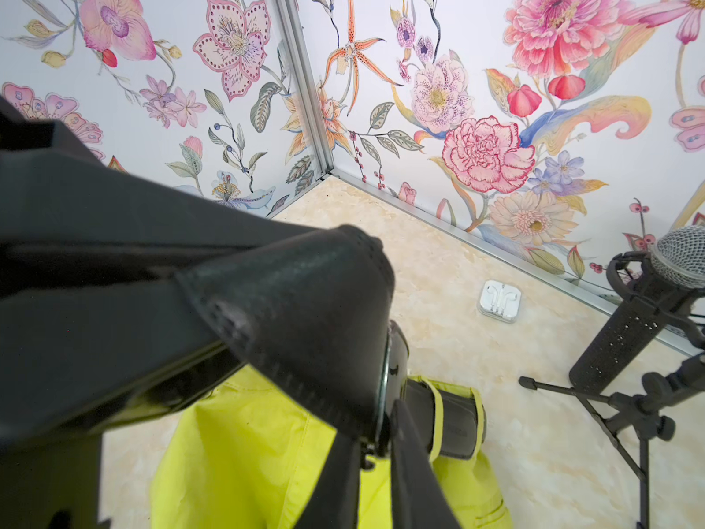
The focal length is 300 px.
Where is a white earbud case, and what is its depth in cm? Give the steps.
Position in the image: (499, 300)
Edge pixels: (494, 318), (505, 284)
Span in pixels = √((505 − 494)² + (318 − 284)²) = 36 px
True span ≈ 5.8 cm
Depth = focal length × true span ÷ span in pixels = 300 × 5.8 ÷ 36 = 48.3 cm
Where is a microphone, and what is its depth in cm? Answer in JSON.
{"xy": [649, 321], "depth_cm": 28.8}
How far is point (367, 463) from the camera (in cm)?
8.4
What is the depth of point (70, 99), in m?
0.441
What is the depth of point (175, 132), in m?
0.558
